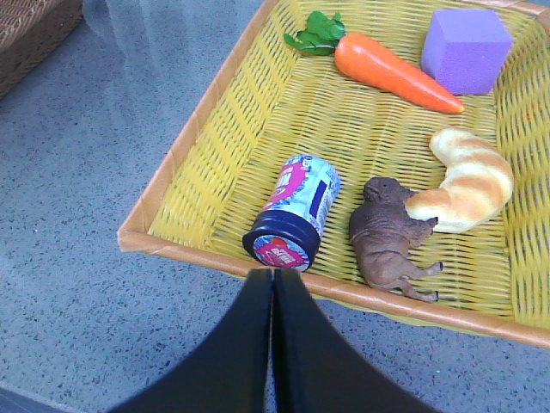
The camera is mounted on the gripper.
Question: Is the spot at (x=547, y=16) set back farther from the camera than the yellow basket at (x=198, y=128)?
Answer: yes

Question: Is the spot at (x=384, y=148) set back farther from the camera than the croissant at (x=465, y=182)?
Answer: yes

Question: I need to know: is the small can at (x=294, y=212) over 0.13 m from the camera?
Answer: yes

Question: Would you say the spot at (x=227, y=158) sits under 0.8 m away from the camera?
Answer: yes

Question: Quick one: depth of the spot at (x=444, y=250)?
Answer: 316 mm

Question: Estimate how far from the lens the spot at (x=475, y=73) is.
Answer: 417 mm

